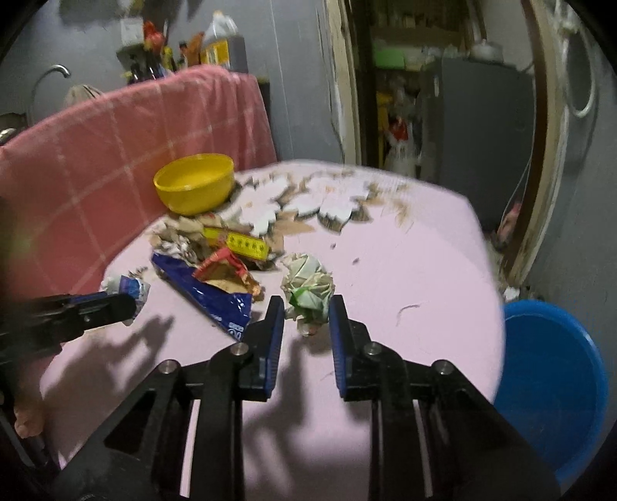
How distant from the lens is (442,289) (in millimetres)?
154

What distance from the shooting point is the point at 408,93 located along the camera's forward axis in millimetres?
1165

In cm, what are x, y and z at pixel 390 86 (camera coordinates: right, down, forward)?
(59.9, -110.3, 129.2)

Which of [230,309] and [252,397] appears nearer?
[252,397]

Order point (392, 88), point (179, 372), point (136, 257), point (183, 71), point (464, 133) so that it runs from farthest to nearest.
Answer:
point (392, 88) → point (464, 133) → point (183, 71) → point (136, 257) → point (179, 372)

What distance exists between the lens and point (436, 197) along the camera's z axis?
27.0 centimetres

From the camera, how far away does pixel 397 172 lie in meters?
1.434

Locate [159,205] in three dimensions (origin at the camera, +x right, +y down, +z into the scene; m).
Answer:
(-0.253, -0.070, 0.358)

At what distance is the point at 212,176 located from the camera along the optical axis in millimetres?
404

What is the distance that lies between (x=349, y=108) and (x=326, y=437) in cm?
70.5

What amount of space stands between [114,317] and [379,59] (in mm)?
1860

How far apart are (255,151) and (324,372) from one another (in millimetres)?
570

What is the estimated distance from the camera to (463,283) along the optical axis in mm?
154

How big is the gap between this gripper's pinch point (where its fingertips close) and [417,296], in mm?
84

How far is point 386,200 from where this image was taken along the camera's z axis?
25.6 centimetres

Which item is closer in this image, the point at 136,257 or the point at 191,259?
the point at 191,259

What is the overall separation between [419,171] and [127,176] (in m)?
1.588

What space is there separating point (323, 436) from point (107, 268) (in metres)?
0.347

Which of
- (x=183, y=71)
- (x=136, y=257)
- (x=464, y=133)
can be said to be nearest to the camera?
(x=136, y=257)

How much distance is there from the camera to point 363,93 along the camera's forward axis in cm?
115.2

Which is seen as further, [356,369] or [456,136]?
[456,136]

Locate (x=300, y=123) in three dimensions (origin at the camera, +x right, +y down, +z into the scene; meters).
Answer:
(-0.010, -0.368, 0.650)

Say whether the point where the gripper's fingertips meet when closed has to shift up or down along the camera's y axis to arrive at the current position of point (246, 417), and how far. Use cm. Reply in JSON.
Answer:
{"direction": "down", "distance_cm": 6.3}

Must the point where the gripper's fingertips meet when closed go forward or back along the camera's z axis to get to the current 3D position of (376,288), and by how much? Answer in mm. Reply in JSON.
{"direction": "forward", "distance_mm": 40}

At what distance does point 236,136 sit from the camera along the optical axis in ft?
1.640

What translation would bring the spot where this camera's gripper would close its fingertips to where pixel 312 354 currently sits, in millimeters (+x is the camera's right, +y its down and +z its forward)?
(4, 31, 7)

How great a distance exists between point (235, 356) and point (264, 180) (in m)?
0.342
